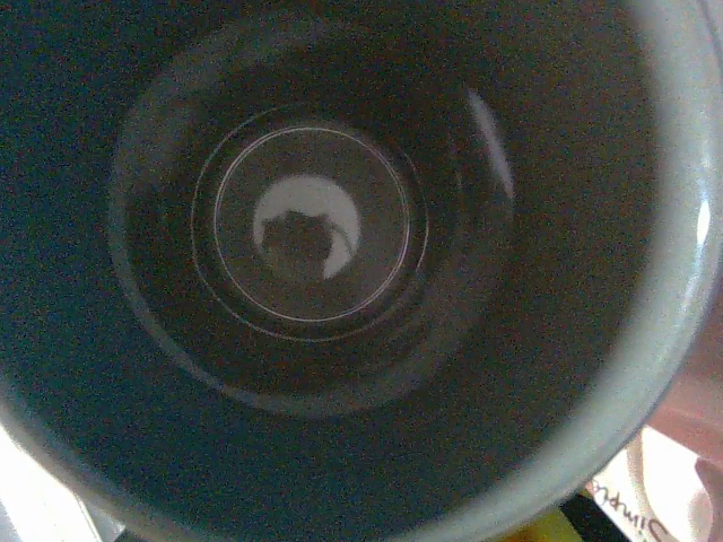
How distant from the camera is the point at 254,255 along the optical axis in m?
0.14

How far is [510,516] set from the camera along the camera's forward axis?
2.05 inches

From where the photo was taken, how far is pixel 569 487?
51 mm

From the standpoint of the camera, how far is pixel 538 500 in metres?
0.05

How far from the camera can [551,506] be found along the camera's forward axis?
2.07 inches

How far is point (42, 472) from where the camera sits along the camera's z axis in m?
0.15

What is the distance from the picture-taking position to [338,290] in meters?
0.14

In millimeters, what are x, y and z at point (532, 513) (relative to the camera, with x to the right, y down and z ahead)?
(20, 28, 52)

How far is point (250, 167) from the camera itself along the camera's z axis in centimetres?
14.0

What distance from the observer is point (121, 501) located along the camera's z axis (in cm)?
5.2
